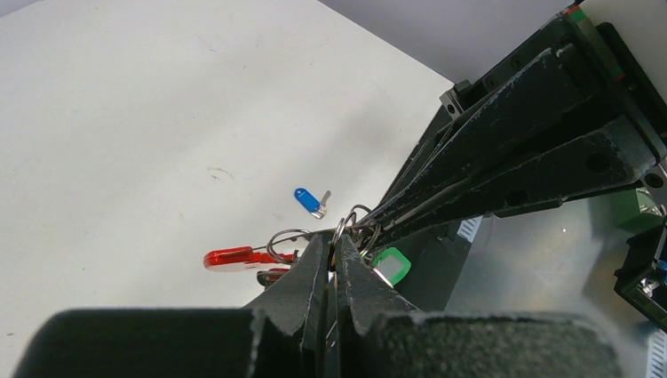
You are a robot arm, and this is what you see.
depth from camera for point (602, 213)
Use centimetres. Leave out the unit.
Answer:
74.9
Judge whether point (620, 319) lies more than 30 cm away from the camera. Reply YES or NO.
Answer:
YES.
point (278, 301) further than 20 cm from cam
Reply YES or NO.
Answer:
NO.
Looking at this photo, what's the depth of point (227, 133) in centimetres? Leave out the unit.
Answer:
63.9
Depth of point (250, 15) from the viewer in centimetres? Leave out the unit.
Answer:
79.5
Is point (289, 315) nearer the camera than point (193, 108) is? Reply YES or NO.
Answer:
YES.
Please compute the straight-line distance between point (602, 213) and point (620, 319). Use centimetres. Leave out the unit.
Answer:
21.1
If I drew a straight line from point (227, 133) to point (250, 15), how long would it be in centimetres? Leave out the unit.
Answer:
30.8
